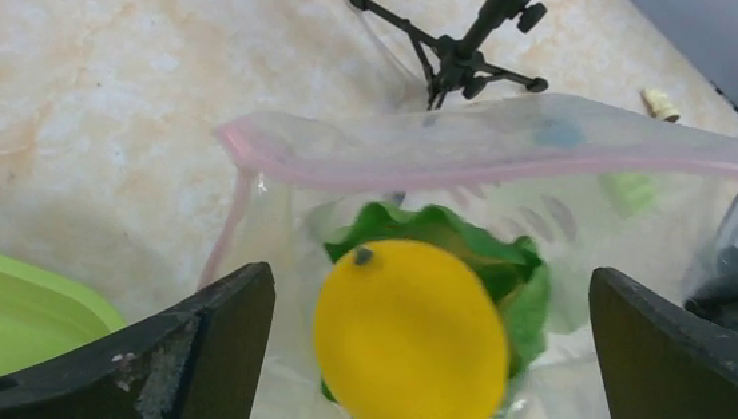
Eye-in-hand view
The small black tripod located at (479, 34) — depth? around 0.407 meters
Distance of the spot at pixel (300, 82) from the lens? around 0.479 meters
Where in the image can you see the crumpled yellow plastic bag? I'd need a view that shows the crumpled yellow plastic bag, and this one doesn't.
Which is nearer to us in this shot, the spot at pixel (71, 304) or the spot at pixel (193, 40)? the spot at pixel (71, 304)
